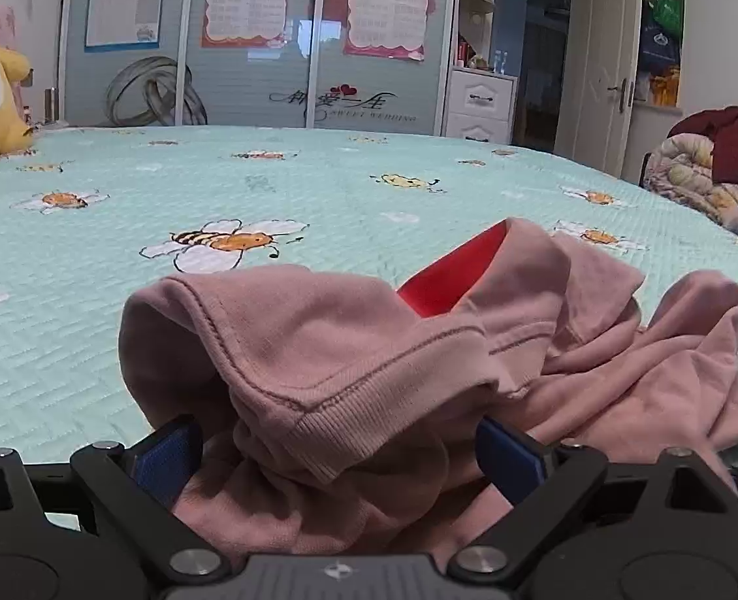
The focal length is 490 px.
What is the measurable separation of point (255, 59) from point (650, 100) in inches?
90.04

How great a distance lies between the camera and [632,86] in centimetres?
228.2

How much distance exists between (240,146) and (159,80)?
58.36 inches

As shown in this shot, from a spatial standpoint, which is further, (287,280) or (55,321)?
(55,321)

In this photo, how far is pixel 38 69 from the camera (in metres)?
1.762

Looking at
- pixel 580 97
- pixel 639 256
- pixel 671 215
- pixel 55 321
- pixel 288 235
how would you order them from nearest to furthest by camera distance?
pixel 55 321, pixel 288 235, pixel 639 256, pixel 671 215, pixel 580 97

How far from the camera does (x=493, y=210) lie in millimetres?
735

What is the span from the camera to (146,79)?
2103 millimetres

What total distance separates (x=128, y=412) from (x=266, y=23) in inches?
94.58

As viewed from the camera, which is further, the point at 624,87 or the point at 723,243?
the point at 624,87

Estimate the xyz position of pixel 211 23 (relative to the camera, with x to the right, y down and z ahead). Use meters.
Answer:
(-0.765, -1.390, 2.059)

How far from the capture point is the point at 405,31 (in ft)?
7.274

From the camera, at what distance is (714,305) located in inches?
10.01

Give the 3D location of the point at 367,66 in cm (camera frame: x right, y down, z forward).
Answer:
(0.5, -118.6, 227.5)

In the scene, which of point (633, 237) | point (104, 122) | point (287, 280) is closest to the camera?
point (287, 280)

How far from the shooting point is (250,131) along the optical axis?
1352 mm

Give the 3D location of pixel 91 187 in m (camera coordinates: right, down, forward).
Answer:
(-0.426, -0.176, 0.650)

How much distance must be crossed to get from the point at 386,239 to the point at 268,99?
2048mm

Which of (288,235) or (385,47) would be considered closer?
(288,235)

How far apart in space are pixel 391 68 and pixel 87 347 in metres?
2.378

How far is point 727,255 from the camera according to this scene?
69.5 cm

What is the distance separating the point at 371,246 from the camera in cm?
50.3
